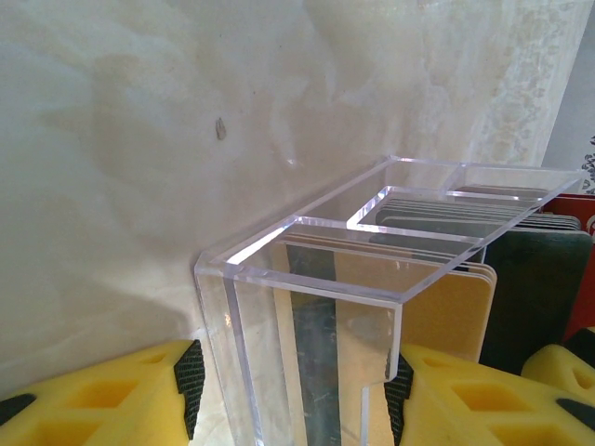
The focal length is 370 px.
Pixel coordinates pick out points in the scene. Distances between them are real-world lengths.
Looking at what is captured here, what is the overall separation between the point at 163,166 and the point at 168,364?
0.135ft

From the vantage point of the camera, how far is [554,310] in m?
0.10

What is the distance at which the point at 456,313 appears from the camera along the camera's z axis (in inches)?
3.35

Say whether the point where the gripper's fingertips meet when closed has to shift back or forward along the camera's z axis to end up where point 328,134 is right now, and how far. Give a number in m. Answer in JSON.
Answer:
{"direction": "forward", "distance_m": 0.023}

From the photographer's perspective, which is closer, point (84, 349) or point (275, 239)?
point (84, 349)

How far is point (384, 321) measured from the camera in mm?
77

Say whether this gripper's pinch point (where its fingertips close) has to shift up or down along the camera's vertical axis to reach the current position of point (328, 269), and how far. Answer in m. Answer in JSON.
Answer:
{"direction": "up", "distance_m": 0.023}

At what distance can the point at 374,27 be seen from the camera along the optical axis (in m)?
0.12

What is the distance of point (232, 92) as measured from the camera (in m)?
0.09

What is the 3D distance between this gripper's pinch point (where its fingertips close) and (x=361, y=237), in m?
0.04

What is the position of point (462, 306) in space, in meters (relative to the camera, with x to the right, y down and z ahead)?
(0.040, 0.018, 0.084)

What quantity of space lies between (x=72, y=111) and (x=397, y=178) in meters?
0.11

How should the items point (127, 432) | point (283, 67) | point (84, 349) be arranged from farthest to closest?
point (283, 67)
point (84, 349)
point (127, 432)

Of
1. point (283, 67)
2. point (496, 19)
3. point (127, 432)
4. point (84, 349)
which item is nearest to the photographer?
point (127, 432)

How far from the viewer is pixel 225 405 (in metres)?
0.11

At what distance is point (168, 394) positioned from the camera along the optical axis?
70 millimetres

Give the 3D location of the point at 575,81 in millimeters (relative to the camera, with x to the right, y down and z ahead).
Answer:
(396, -201, 503)

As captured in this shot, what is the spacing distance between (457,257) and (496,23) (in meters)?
0.19

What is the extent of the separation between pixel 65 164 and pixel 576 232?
118mm

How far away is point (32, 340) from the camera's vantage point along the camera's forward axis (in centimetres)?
6.7

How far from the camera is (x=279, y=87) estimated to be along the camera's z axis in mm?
96

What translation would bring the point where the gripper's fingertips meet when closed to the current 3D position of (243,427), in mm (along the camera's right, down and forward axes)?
(-16, 31, 24)

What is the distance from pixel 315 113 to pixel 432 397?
0.08m

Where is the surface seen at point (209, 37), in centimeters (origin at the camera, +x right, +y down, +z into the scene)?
(-1.7, -4.0, 7.7)

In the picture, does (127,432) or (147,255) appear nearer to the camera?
(127,432)

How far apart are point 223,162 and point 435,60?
12.1 cm

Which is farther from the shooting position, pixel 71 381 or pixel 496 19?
pixel 496 19
